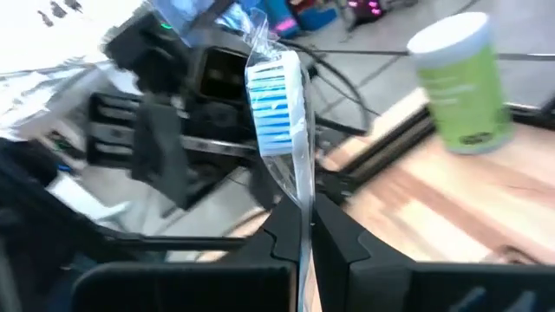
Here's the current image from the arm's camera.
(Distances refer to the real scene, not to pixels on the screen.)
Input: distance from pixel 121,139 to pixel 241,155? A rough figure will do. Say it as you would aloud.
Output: Nine centimetres.
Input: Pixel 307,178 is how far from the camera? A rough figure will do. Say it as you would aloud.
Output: Ten centimetres.
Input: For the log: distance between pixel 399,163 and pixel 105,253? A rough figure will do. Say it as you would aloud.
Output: Fifty-eight centimetres.
